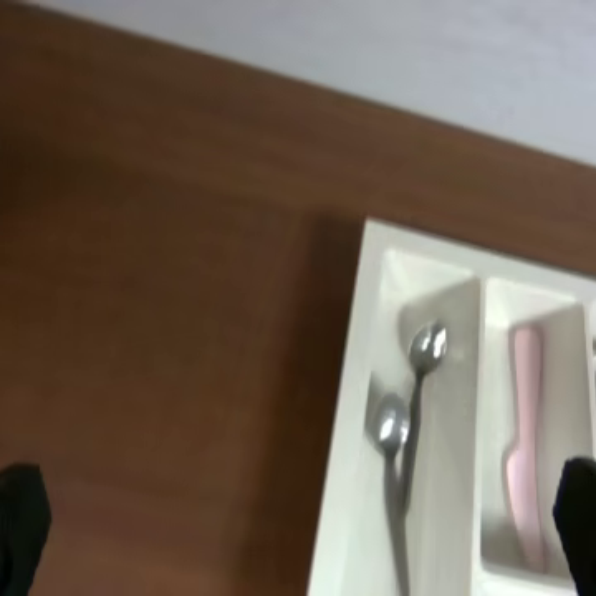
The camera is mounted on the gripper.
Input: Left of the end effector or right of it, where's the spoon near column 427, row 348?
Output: right
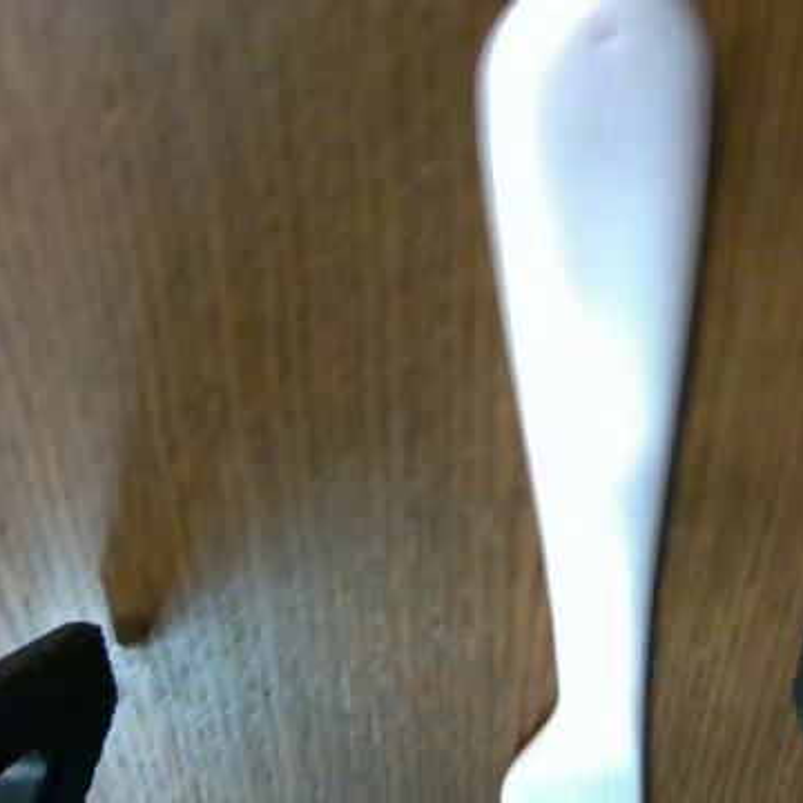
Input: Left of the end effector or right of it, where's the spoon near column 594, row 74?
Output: right
